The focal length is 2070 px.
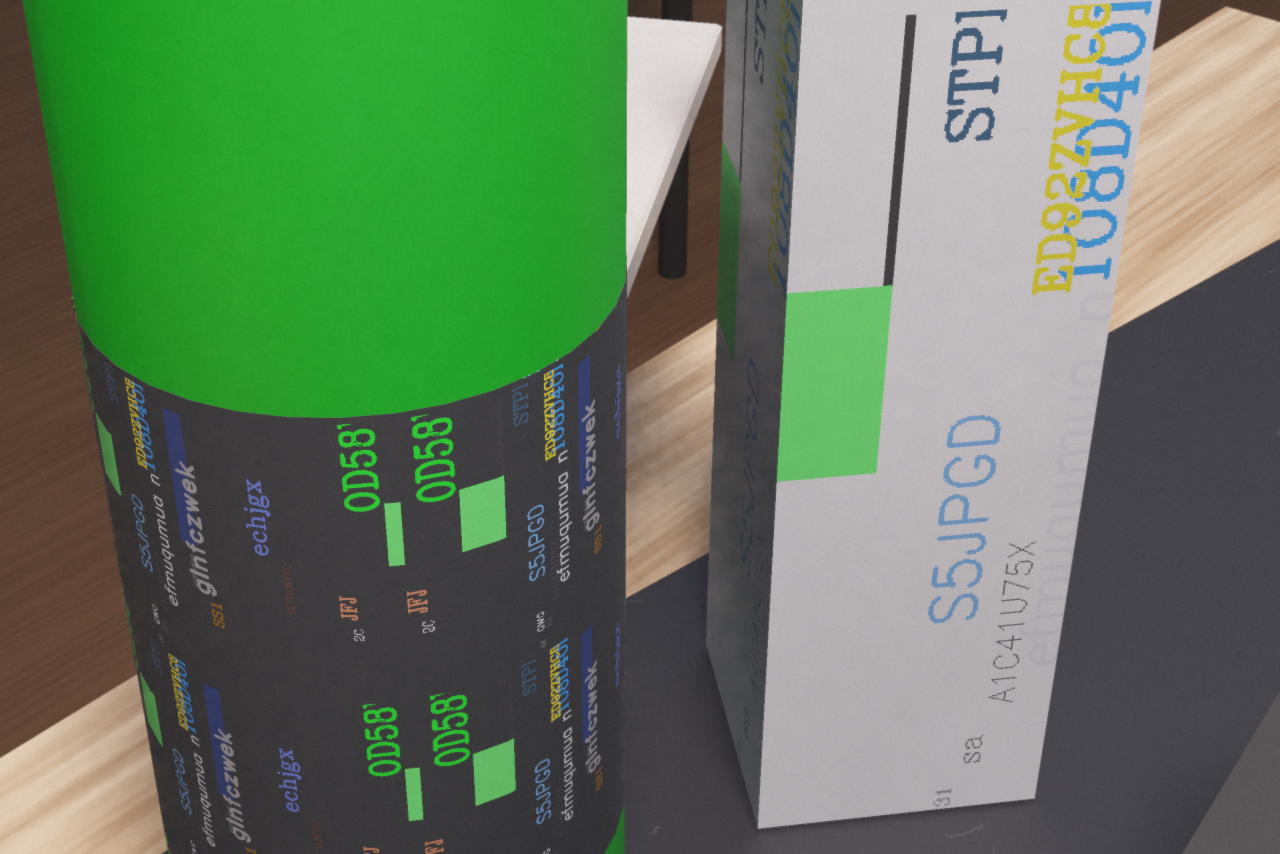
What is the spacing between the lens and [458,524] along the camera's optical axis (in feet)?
1.025

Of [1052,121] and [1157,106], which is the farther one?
[1157,106]

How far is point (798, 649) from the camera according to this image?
0.416m

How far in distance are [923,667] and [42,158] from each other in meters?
1.952

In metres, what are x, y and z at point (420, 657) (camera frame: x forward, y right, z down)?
(0.324, -0.034, 0.036)

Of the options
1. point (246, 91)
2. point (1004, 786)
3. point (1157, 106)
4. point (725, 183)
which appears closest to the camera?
point (246, 91)

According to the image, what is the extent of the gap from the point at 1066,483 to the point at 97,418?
0.186m

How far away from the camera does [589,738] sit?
1.183ft

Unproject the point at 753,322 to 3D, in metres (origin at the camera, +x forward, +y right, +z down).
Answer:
(0.402, 0.022, -0.020)

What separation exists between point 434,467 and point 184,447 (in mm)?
37

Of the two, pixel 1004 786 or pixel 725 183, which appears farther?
pixel 1004 786

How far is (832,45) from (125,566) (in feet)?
0.475

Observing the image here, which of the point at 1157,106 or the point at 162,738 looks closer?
the point at 162,738

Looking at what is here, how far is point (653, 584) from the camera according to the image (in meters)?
0.513

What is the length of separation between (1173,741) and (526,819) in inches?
7.08

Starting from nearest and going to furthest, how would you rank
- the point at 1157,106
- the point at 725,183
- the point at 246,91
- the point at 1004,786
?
the point at 246,91 → the point at 725,183 → the point at 1004,786 → the point at 1157,106

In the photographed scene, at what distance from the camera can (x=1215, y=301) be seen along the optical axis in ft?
2.062

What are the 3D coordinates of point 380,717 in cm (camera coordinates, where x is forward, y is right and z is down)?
(32.9, -4.1, 4.6)

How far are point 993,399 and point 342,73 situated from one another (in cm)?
16.5

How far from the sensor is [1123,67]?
35.3cm

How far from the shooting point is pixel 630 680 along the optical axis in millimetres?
484

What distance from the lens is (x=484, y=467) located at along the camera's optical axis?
1.015 ft

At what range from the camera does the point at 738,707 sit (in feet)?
1.493
